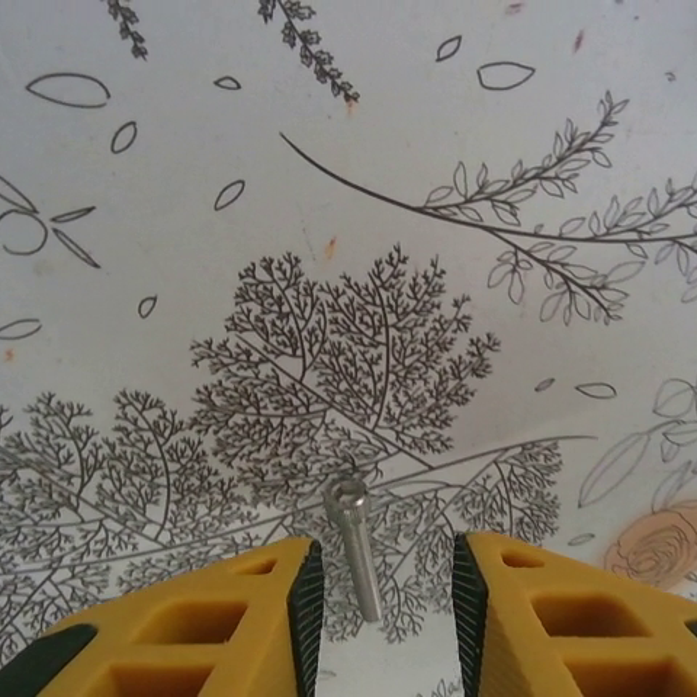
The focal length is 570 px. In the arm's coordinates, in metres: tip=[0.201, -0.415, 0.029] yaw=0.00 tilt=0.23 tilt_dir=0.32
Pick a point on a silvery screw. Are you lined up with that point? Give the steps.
Silvery screw: pixel (353, 559)
Going straight down, the gripper lands at: (369, 501)
Error right in the image: about -0.003 m
Error up in the image: about -0.014 m
Image right, in the arm's axes = (cos(yaw), sin(yaw)) = (cos(0.00), sin(0.00)) = (1.000, 0.000)
Image up, in the arm's axes = (-sin(yaw), cos(yaw)) = (0.000, 1.000)
Move = error right * image right + error up * image up = -0.003 * (1.000, 0.000) + (-0.014) * (0.000, 1.000) = (-0.003, -0.014) m
New position = tip + move = (0.201, -0.415) + (-0.003, -0.014) = (0.198, -0.429) m
Distance to move = sqrt((-0.003)^2 + (-0.014)^2) = 0.014 m
Lined up (within 0.02 m)? 0.014 < 0.02, so yes
